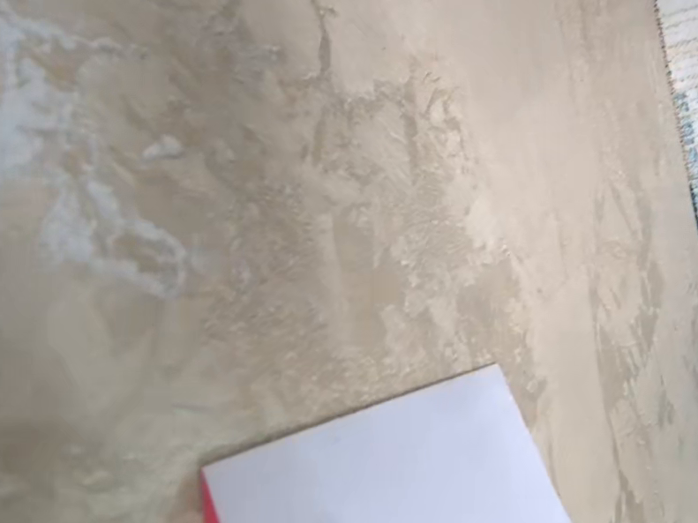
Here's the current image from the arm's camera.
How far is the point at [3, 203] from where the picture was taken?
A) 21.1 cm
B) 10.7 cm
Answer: B
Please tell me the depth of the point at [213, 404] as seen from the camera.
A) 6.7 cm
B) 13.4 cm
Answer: B
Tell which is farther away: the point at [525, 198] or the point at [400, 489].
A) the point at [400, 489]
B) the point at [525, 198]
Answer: B
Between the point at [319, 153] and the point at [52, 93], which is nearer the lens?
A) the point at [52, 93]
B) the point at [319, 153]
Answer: A
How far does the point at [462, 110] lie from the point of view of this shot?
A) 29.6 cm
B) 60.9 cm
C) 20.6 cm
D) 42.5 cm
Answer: C
